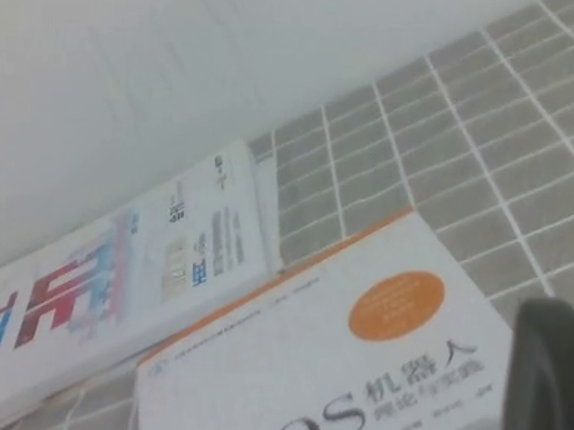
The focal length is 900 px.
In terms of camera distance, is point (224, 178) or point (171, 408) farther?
point (224, 178)

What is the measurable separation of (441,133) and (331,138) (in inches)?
4.45

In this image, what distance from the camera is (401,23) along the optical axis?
2.430 ft

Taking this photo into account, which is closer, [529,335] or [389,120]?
[529,335]

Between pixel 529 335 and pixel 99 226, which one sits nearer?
pixel 529 335

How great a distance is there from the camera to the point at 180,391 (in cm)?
47.2

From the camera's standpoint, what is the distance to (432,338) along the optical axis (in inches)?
16.11

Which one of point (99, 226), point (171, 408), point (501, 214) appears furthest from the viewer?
point (99, 226)

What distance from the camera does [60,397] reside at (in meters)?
0.58

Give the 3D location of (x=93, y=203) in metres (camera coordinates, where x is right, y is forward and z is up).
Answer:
(-0.175, 0.807, 0.010)

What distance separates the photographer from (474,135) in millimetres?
600

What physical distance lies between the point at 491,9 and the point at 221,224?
0.29 m

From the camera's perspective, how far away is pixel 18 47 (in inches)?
28.72

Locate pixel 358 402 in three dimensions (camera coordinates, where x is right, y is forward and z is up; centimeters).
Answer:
(3.1, 39.7, -8.2)

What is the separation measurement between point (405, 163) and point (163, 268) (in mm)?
182

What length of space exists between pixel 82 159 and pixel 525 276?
45.2cm

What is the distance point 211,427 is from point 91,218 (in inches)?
16.53

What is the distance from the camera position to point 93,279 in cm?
67.3

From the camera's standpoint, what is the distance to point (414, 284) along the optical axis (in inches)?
17.72

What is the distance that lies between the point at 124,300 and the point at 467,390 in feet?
1.00

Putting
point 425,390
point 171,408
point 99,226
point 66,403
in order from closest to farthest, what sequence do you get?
point 425,390 → point 171,408 → point 66,403 → point 99,226

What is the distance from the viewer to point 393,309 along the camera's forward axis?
44.0cm

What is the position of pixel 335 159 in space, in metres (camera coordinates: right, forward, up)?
(0.036, 0.675, 0.042)
